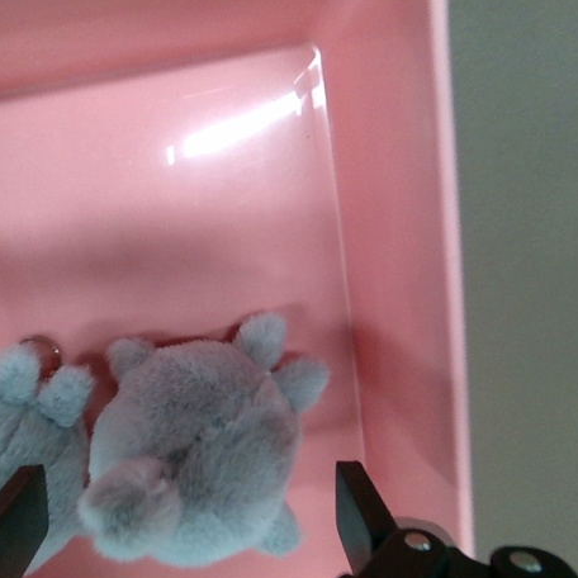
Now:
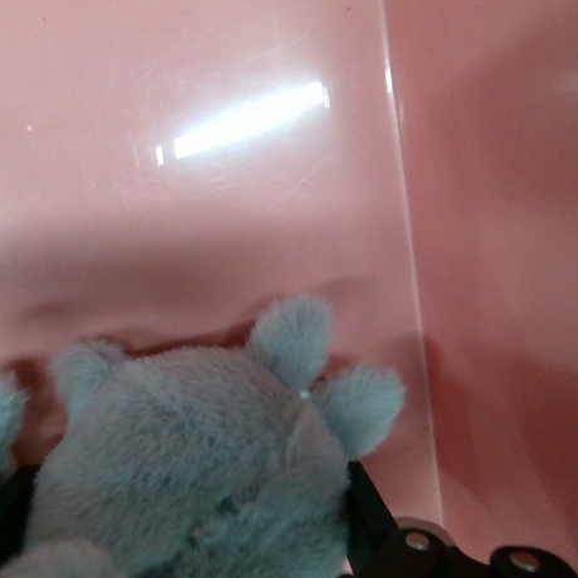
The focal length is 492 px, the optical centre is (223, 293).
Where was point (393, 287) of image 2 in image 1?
[332, 306]
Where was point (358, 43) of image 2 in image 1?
[307, 152]
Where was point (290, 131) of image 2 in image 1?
[264, 206]
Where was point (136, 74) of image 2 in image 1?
[164, 170]
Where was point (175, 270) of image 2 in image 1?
[188, 295]
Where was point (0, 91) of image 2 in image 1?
[75, 180]
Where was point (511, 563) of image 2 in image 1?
on the gripper
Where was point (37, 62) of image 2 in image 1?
[100, 162]
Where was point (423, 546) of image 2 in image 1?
on the gripper
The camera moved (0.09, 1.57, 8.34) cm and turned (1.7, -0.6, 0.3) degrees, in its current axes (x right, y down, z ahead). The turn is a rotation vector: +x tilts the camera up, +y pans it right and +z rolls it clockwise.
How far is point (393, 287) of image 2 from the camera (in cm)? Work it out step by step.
Match in image 1: (332, 306)
Lens distortion: small
Without the rotation = (332, 306) rotated by (-1.7, 0.6, -0.3) degrees = (338, 320)
Disparity in x = 338 − 393 = -55 px
Pixels from centre = 338 − 223 = 115 px
Depth = (focal length × move right − pixels from centre × move ahead) / disparity = (492 × 0.09 − 115 × 8.34) / (-55) = (44.28 − 959.1) / (-55) = -914.82 / (-55) = 16.6 cm
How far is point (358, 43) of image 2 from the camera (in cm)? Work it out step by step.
Match in image 1: (307, 152)
Lens distortion: small
Without the rotation = (307, 152) rotated by (-1.7, 0.6, -0.3) degrees = (311, 167)
Disparity in y = 167 − 43 = 124 px
Pixels from centre = 167 − 293 = -126 px
Depth = (focal length × move down − pixels from centre × move ahead) / disparity = (492 × 1.57 − (-126) × 8.34) / 124 = (772.44 − (-1050.84)) / 124 = 1823.28 / 124 = 14.7 cm
